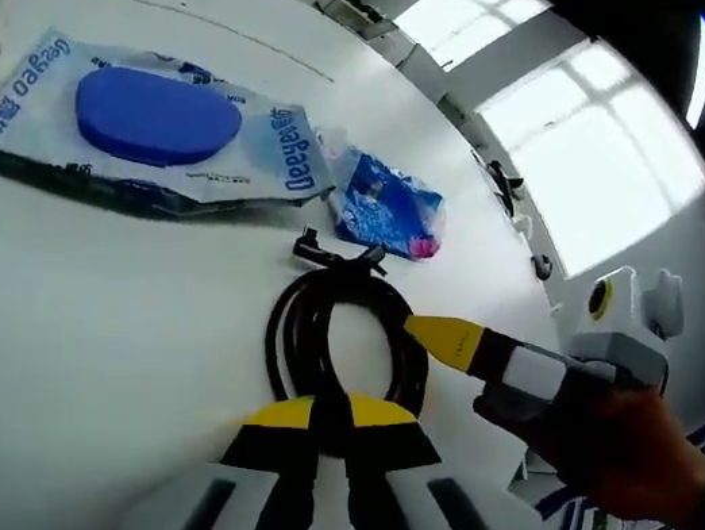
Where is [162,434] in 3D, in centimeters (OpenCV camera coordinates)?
(-6.8, 6.2, 7.3)

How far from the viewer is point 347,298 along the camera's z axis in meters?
0.173

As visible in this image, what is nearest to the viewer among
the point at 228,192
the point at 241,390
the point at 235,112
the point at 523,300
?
the point at 241,390

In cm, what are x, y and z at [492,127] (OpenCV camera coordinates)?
(133.9, -129.1, 224.3)

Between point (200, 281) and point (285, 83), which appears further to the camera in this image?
point (285, 83)

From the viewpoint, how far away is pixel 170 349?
9.0cm

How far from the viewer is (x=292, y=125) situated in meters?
0.174

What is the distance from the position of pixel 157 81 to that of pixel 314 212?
138 millimetres

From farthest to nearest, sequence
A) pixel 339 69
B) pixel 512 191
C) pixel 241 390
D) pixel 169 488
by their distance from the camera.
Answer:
1. pixel 512 191
2. pixel 339 69
3. pixel 241 390
4. pixel 169 488

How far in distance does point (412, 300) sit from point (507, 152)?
255.5cm

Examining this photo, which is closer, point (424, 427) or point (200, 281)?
point (200, 281)

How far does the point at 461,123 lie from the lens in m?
2.014

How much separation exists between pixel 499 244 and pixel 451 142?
0.376m

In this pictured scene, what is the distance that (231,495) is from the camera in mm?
47

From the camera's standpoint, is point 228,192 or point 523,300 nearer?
point 228,192

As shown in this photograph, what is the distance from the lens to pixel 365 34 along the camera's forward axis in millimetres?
2286

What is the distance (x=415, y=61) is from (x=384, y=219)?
1295 millimetres

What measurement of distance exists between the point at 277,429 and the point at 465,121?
2.478 meters

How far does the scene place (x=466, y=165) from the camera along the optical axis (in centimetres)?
79.5

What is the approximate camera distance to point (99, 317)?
0.239ft

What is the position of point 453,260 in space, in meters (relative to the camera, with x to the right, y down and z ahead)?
(0.123, -0.006, 0.332)

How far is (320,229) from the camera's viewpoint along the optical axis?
18.3 cm

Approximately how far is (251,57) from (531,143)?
8.484ft
